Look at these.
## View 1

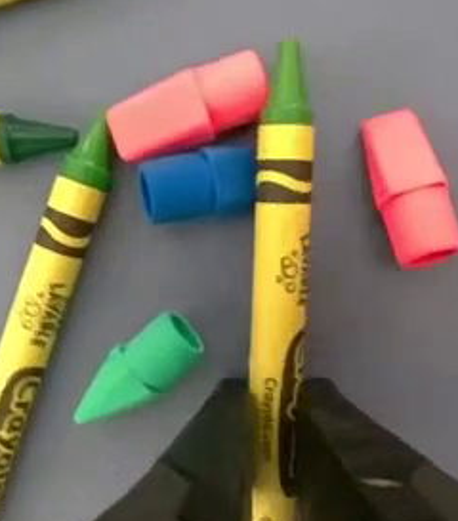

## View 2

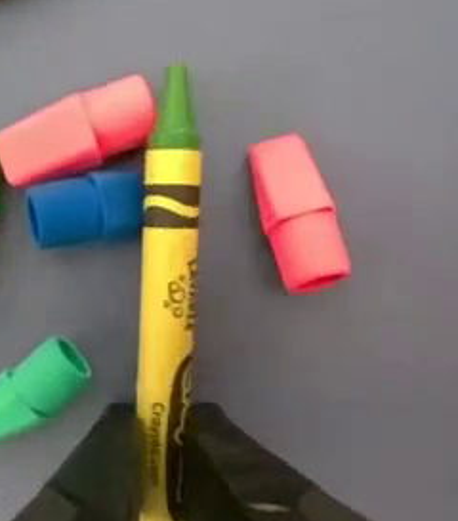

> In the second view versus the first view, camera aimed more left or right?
Right
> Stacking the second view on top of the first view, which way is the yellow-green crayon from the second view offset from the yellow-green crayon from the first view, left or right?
Left
